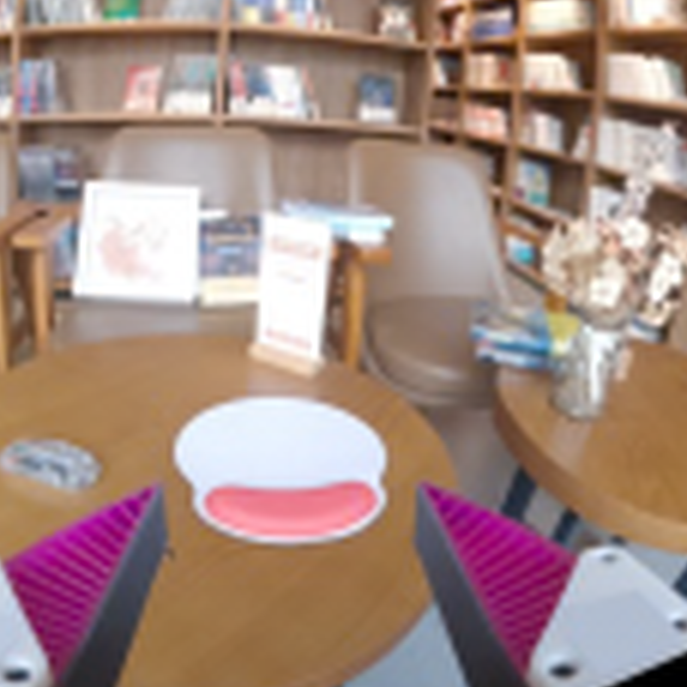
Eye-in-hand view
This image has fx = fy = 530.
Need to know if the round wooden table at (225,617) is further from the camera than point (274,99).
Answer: No
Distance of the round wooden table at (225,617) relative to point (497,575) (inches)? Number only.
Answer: 13.5
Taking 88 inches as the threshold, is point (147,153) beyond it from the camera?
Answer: No
